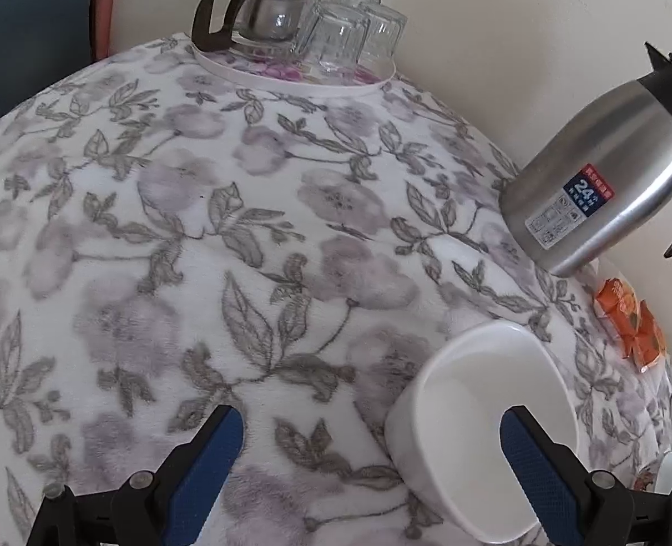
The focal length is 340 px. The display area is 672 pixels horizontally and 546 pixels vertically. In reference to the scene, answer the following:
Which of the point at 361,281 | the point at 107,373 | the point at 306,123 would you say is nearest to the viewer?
the point at 107,373

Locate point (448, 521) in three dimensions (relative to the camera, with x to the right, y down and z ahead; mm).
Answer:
(66, 150, 159)

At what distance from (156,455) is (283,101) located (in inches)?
12.58

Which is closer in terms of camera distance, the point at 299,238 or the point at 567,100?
the point at 299,238

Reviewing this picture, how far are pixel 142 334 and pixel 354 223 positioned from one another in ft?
0.54

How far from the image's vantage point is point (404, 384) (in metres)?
0.20

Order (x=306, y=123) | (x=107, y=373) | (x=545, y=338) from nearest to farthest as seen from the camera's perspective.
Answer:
(x=107, y=373)
(x=545, y=338)
(x=306, y=123)

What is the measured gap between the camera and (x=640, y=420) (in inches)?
9.32

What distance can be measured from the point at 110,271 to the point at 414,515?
237 millimetres

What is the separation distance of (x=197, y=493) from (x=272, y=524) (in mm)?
97

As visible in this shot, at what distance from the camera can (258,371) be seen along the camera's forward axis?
179 millimetres

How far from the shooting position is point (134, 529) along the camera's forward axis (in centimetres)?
4.8

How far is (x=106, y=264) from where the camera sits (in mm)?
182

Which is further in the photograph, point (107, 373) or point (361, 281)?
point (361, 281)

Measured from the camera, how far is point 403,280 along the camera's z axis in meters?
0.23

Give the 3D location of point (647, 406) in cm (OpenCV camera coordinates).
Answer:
(37.1, 14.7, 25.5)

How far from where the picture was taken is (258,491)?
0.15m

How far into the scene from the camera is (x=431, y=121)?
380mm

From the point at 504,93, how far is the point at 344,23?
0.780 feet

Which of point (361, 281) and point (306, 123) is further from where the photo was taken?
point (306, 123)

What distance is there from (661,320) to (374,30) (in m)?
0.60

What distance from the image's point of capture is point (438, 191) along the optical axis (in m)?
0.31

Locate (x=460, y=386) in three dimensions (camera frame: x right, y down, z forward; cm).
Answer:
(8.3, 7.5, 20.8)
